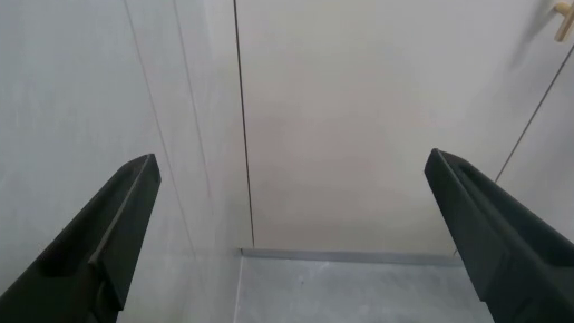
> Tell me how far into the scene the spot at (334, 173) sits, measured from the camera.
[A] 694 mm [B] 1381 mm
A
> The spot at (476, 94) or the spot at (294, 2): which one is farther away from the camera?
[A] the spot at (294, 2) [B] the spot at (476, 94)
B
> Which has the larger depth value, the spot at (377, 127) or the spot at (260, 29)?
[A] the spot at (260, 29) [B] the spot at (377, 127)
B
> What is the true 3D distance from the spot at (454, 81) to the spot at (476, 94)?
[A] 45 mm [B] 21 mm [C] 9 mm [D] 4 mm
A
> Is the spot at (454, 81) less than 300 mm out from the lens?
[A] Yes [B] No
B
